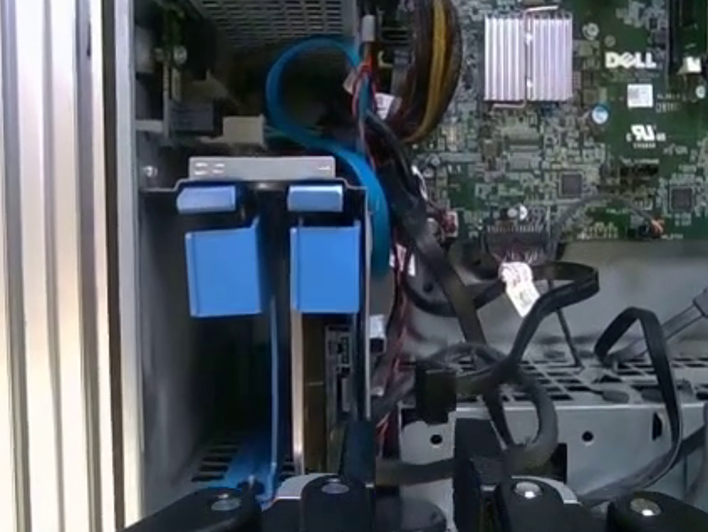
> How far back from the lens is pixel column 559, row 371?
31.0 centimetres
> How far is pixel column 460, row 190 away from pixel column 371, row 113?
9.6 centimetres
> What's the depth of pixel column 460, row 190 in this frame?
33.4 centimetres
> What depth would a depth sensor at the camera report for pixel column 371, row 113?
25.3 centimetres
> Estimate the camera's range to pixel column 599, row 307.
35.1 centimetres
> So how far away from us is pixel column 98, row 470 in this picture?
37.2 centimetres
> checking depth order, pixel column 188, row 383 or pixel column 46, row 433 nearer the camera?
pixel column 188, row 383
